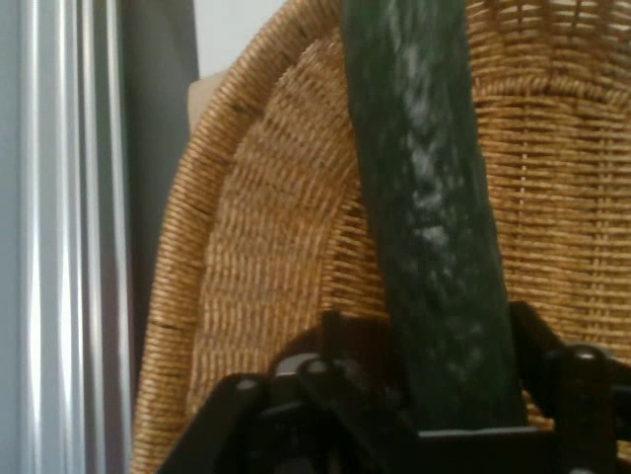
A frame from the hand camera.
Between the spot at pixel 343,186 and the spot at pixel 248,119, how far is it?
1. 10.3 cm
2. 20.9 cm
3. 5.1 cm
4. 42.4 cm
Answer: 3. 5.1 cm
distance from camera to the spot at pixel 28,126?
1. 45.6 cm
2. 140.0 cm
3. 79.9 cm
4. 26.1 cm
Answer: 1. 45.6 cm
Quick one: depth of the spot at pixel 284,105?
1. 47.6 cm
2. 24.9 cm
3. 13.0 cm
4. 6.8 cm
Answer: 2. 24.9 cm
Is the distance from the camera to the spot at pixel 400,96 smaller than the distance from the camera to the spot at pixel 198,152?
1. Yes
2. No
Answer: 1. Yes
